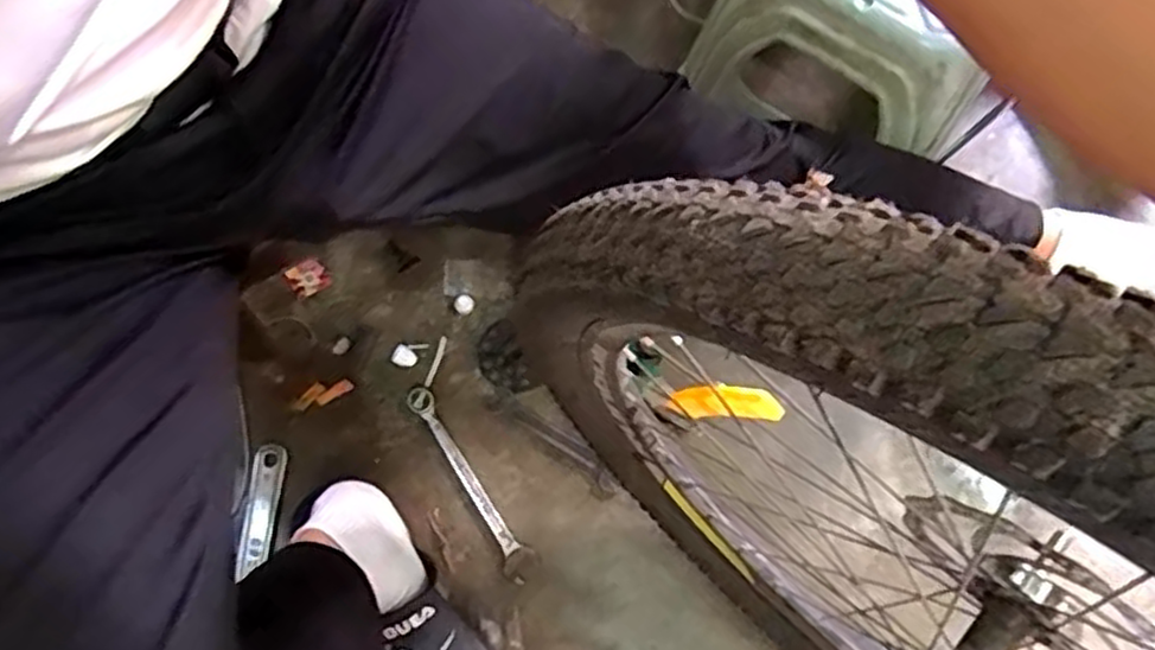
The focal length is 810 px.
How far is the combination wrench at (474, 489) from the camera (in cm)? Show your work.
Edges: (414, 386), (525, 580)
True size parallel to the image plane ≈ 21.9 cm
Size in the image = √((525 − 414)² + (580 − 386)²) = 224 px
Distance from the camera = focal length × true size ÷ size in the image = 810 × 21.9 ÷ 224 = 79.2 cm
